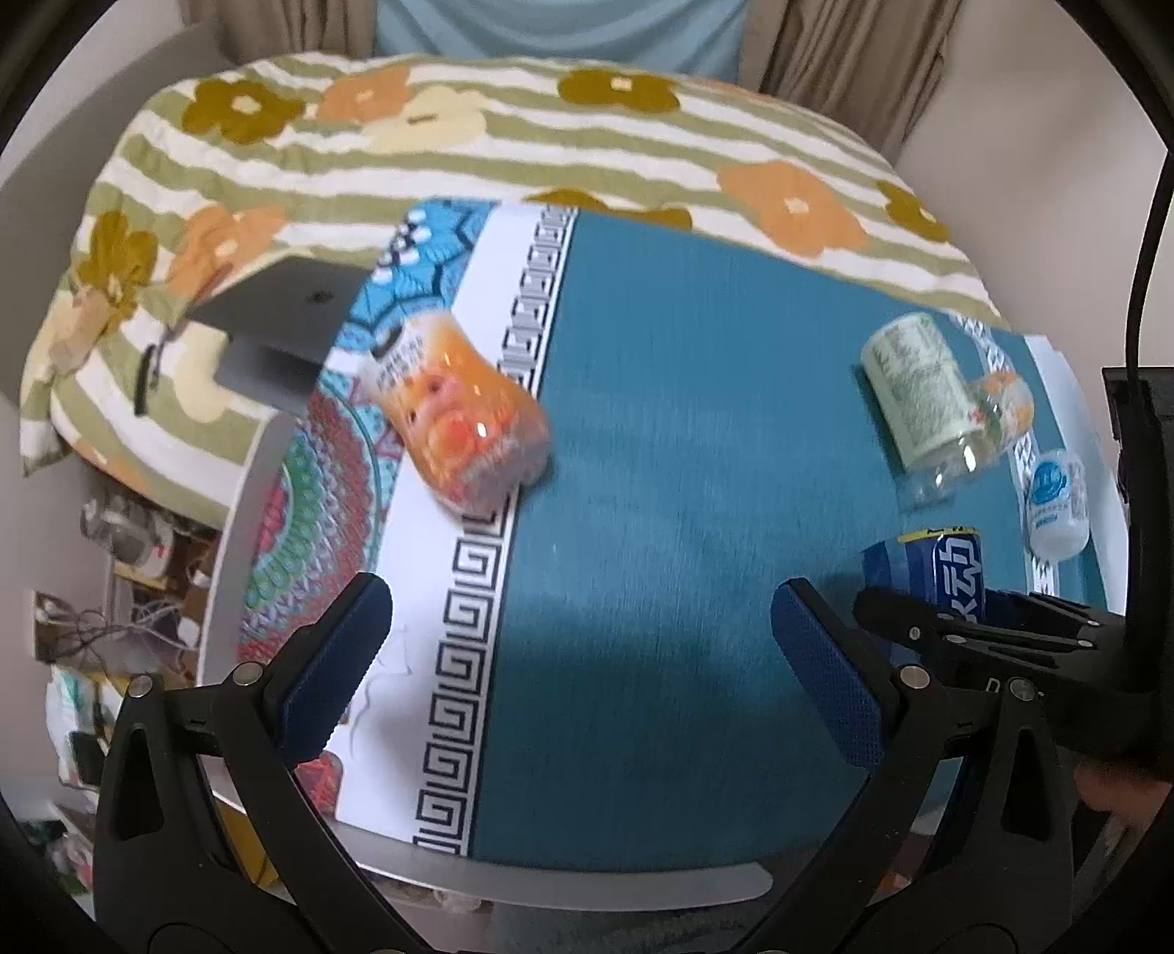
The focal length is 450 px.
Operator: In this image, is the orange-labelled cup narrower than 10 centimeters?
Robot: Yes
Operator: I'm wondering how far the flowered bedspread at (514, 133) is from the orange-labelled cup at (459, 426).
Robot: About 73.4 centimeters, straight-line.
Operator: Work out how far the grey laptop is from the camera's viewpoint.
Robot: It's roughly 36.7 centimeters from the lens.
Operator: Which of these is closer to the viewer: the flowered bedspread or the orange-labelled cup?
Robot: the orange-labelled cup
